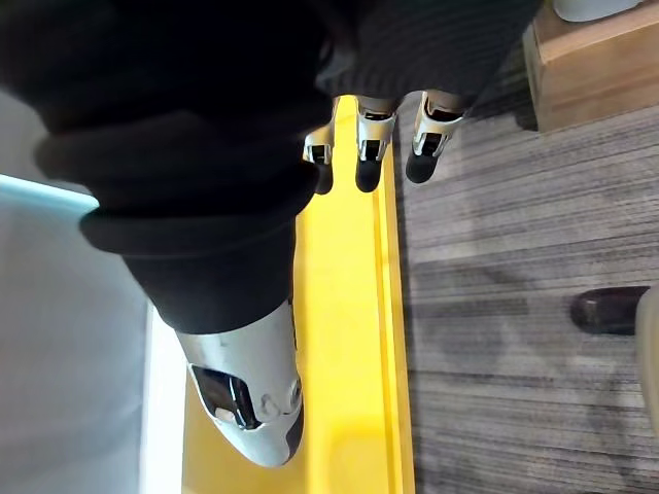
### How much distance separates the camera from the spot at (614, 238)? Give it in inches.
Its depth is about 19 inches.

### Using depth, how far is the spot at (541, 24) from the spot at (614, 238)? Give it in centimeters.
Just about 33 centimeters.

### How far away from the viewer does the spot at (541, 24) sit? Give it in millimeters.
380 millimeters.

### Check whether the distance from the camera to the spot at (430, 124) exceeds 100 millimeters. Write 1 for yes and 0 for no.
1

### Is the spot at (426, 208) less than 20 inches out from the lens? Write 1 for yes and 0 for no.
0

